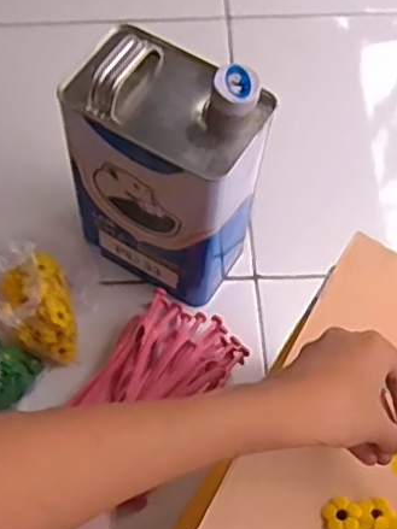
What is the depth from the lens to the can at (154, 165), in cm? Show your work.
Edge pixels: (238, 64), (155, 285)
Real size parallel to the image plane ≈ 23.2 cm
Size in pixels = √((238 − 155)² + (285 − 64)²) = 236 px
Focal length ≈ 690 px
Distance = focal length × real size / size in pixels = 690 × 23.2 / 236 = 67.8 cm
